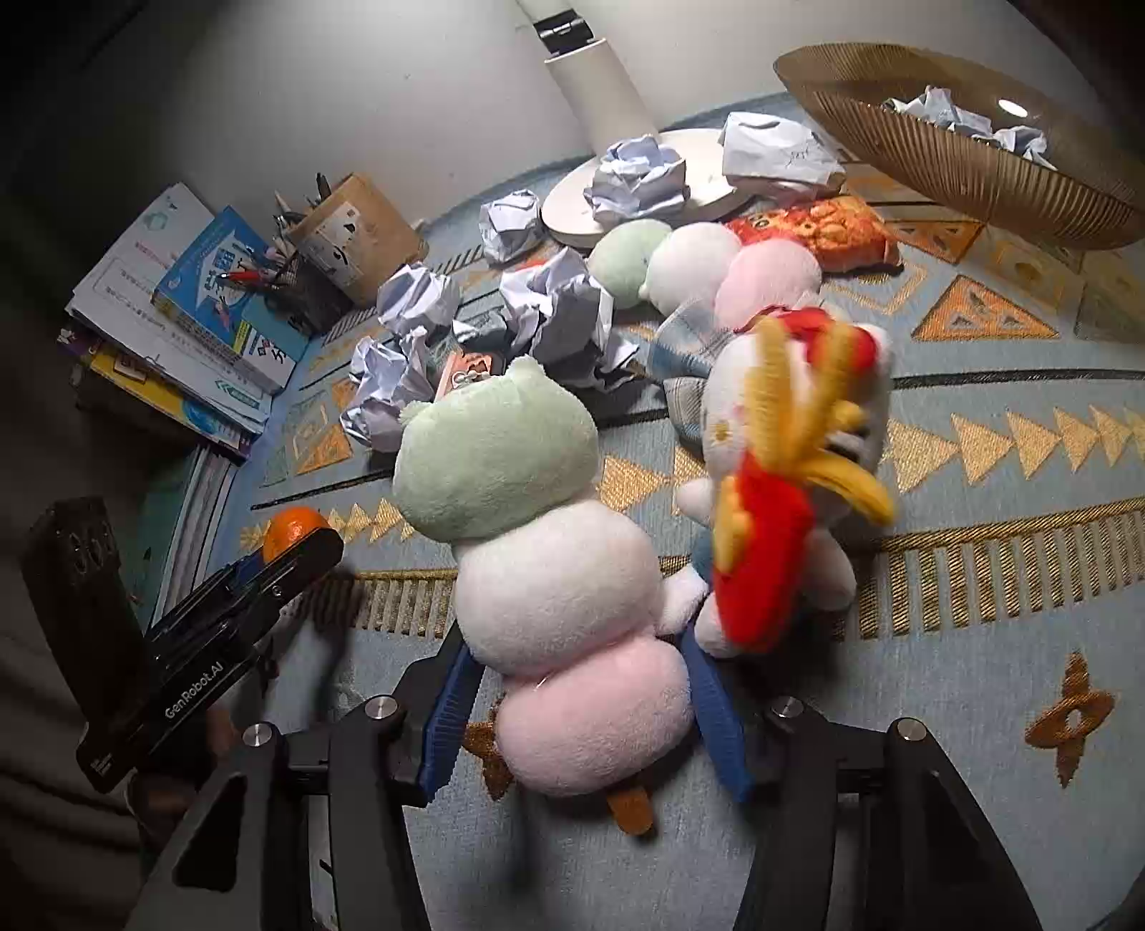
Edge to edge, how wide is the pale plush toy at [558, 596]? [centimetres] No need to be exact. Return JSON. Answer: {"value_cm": 5}
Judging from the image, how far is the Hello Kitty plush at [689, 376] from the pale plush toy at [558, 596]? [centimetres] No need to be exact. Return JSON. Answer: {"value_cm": 10}
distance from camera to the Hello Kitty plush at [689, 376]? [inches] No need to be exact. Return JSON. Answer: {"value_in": 6}
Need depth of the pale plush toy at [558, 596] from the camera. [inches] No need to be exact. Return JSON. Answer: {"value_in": 4}
